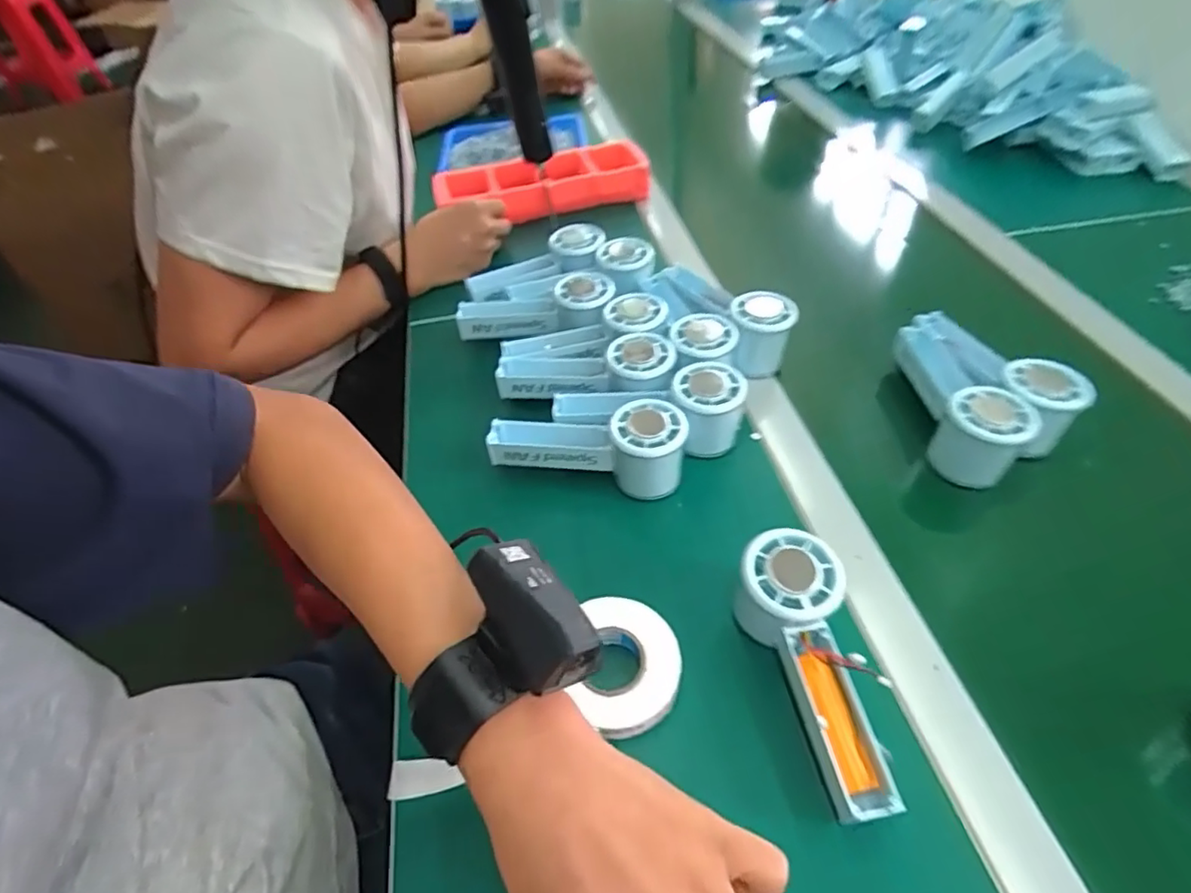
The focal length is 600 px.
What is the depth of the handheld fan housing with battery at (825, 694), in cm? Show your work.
Endpoints: (771, 529), (848, 824)
Actual size ≈ 17.8 cm
Size in pixels = sqrt((848 - 771)^2 + (824 - 529)^2) = 305 px
Distance from the camera = focal length * actual size / size in pixels = 600 * 17.8 / 305 = 35.0 cm
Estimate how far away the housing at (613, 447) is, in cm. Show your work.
Endpoints: (492, 422), (684, 455)
Actual size ≈ 15.3 cm
Size in pixels = sqrt((684 - 492)^2 + (455 - 422)^2) = 195 px
Distance from the camera = focal length * actual size / size in pixels = 600 * 15.3 / 195 = 47.1 cm
